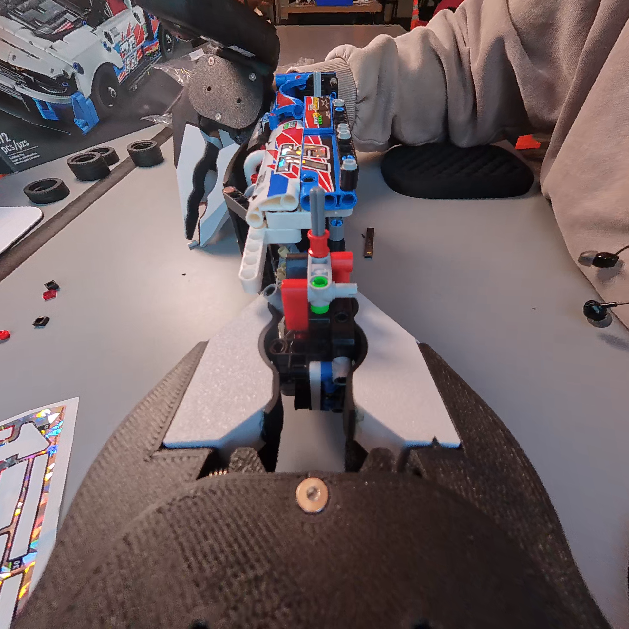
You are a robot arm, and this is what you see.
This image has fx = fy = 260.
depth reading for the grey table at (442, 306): 223 millimetres
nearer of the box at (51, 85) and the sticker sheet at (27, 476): the sticker sheet
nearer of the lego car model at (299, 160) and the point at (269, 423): the point at (269, 423)
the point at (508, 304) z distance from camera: 222 millimetres
